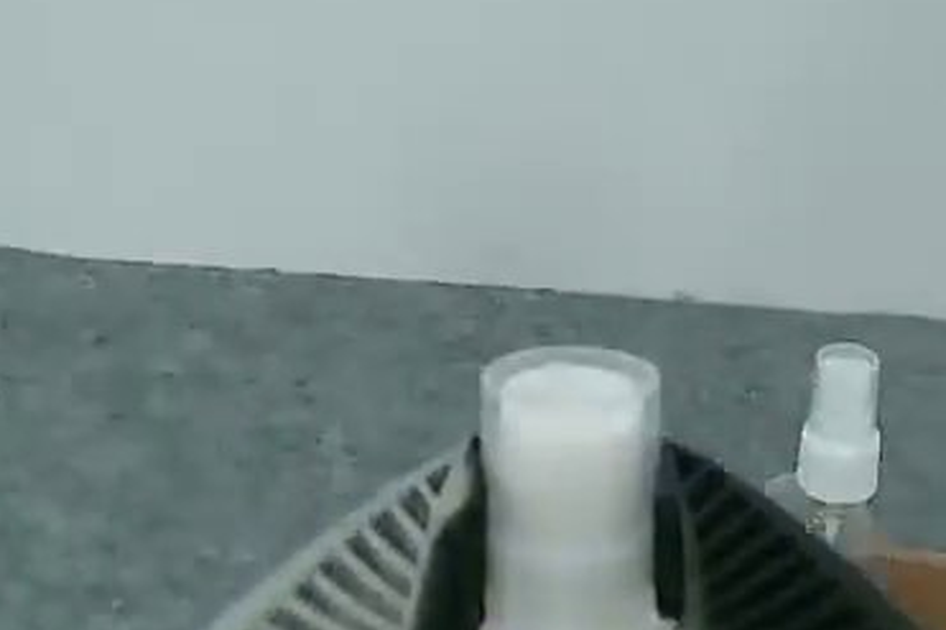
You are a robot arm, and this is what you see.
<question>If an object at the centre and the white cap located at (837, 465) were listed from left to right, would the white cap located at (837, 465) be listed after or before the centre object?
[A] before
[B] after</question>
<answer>[B] after</answer>
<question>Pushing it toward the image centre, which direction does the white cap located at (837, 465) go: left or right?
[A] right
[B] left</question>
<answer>[B] left</answer>
